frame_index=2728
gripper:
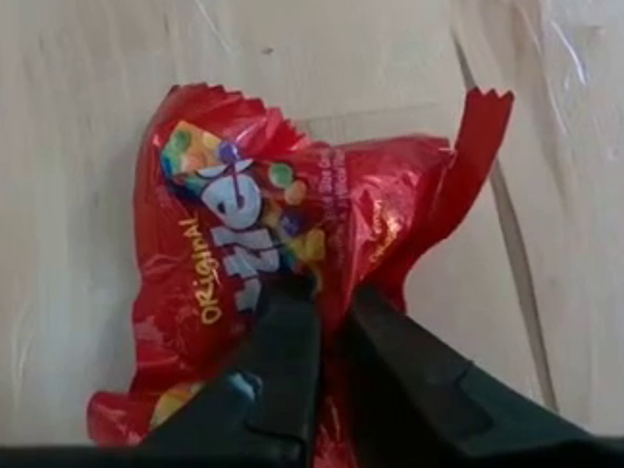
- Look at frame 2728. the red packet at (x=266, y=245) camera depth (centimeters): 10.2
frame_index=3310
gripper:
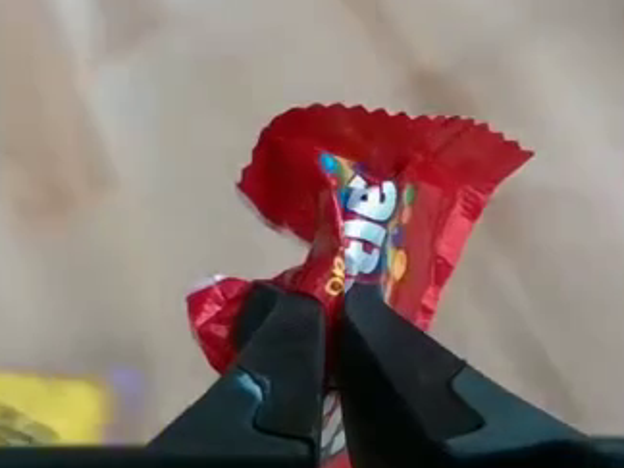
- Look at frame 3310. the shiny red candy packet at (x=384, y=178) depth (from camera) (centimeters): 11.8
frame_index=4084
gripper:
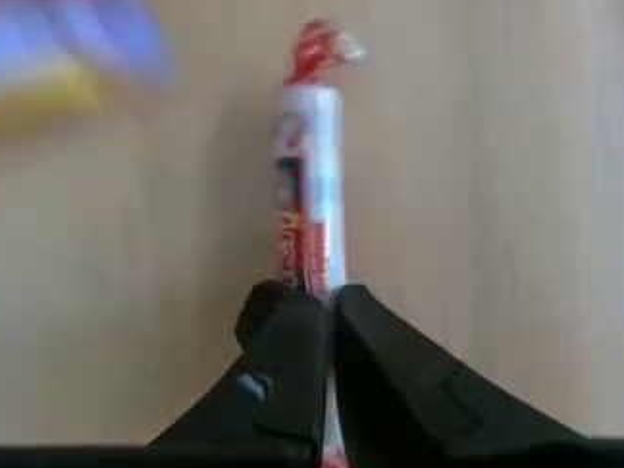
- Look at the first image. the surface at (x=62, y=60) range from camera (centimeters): 11.9
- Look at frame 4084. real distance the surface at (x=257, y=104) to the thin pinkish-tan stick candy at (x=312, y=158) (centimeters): 2.2
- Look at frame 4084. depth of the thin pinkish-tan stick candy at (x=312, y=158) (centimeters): 10.7
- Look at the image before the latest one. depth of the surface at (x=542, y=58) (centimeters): 18.7
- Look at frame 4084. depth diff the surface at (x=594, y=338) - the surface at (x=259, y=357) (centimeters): 4.6
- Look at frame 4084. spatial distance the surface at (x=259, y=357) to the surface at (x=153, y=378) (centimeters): 4.7
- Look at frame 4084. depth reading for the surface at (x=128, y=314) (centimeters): 11.7
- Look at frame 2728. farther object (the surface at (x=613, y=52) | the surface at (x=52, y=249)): surface at (x=613, y=52)
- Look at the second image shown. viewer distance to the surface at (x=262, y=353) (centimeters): 7.8
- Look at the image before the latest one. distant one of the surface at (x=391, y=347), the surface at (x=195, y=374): surface at (x=195, y=374)
